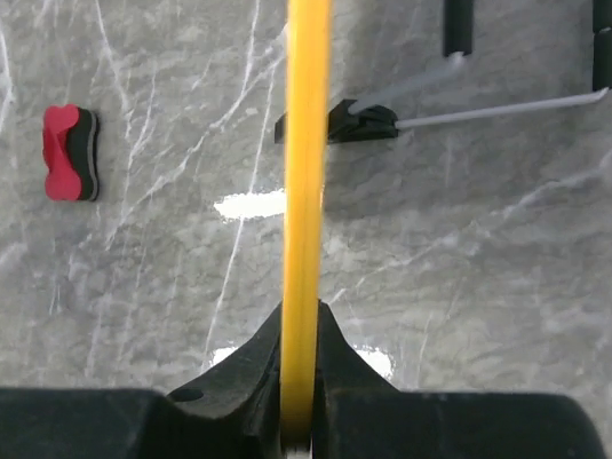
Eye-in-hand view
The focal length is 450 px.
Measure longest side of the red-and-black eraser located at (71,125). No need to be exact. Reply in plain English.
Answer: 7 centimetres end to end.
